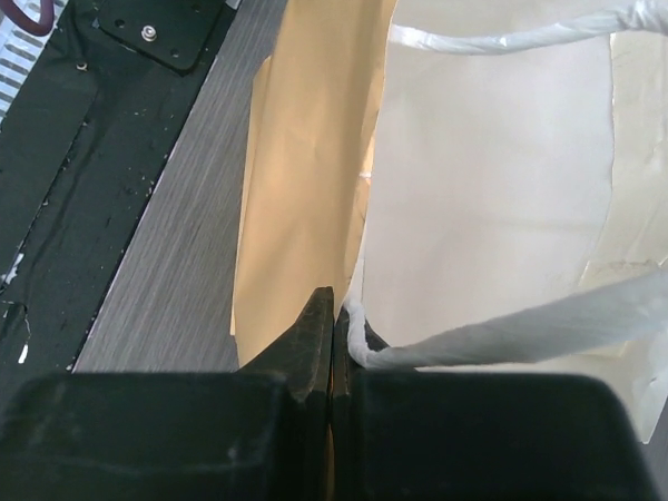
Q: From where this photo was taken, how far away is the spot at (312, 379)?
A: 3.0 inches
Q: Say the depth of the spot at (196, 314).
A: 13.3 inches
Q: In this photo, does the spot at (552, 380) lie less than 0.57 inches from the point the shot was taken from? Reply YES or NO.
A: NO
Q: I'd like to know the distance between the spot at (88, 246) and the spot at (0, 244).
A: 2.0 inches
